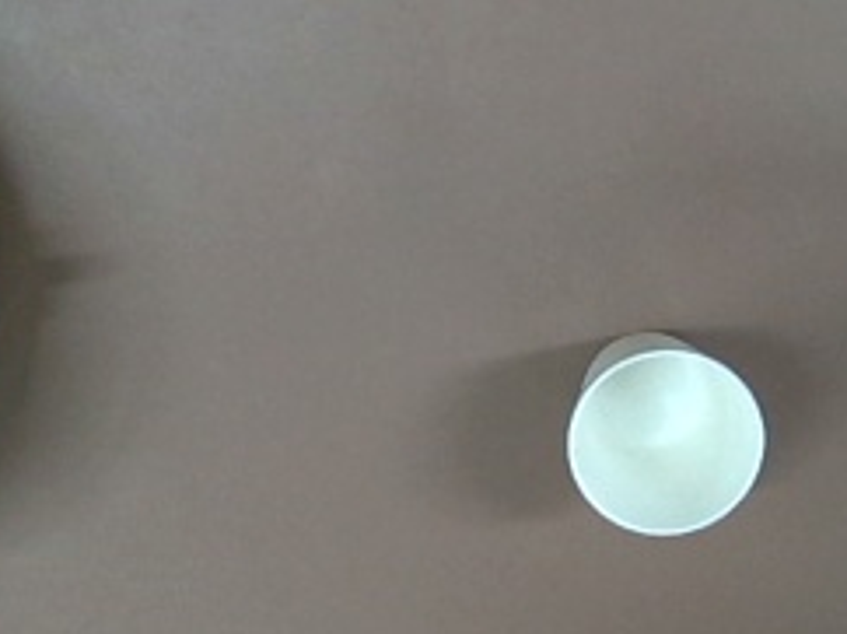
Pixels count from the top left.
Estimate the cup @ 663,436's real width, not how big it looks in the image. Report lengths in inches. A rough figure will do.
3 inches.
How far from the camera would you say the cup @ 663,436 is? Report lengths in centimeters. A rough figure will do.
53 centimeters.
